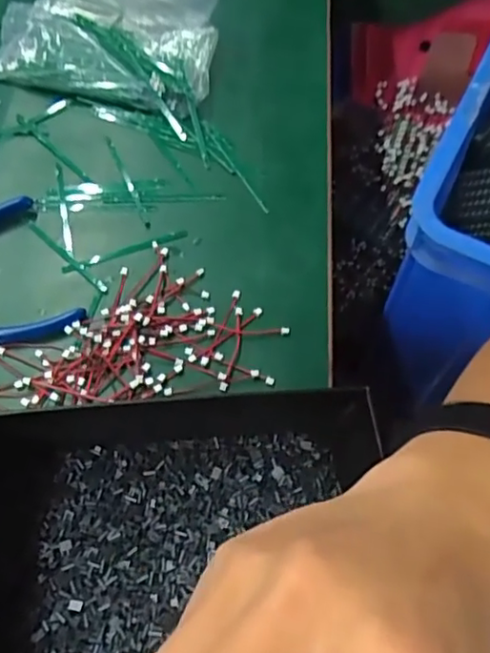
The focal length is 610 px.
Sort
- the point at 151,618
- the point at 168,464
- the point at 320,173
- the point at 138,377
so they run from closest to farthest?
the point at 151,618
the point at 168,464
the point at 138,377
the point at 320,173

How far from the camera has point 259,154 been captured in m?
0.461

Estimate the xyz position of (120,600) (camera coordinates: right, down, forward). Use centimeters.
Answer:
(-5.6, 12.4, 27.5)

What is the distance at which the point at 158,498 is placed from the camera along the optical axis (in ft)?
0.980

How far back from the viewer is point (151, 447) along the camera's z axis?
314 millimetres

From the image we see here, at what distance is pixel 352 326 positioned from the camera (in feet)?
2.556

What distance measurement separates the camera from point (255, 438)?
12.75 inches

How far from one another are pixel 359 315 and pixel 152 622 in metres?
0.574

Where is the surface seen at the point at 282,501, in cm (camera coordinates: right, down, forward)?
(1.9, 8.9, 30.8)

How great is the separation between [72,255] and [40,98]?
0.154 metres

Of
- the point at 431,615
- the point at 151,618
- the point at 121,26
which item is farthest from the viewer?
the point at 121,26

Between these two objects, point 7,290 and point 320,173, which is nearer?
point 7,290

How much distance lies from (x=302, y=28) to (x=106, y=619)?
19.41 inches

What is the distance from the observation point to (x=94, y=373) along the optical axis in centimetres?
36.8

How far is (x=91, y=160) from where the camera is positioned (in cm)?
45.1

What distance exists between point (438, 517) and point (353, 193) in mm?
605

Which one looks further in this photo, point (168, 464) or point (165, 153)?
point (165, 153)

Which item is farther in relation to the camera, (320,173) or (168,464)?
(320,173)

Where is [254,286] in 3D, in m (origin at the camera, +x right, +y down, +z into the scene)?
(0.006, -0.026, 0.406)

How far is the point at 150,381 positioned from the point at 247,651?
242 mm

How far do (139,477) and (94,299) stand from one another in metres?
0.135

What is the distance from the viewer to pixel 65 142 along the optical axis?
0.452 m

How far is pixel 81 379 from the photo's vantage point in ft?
1.197
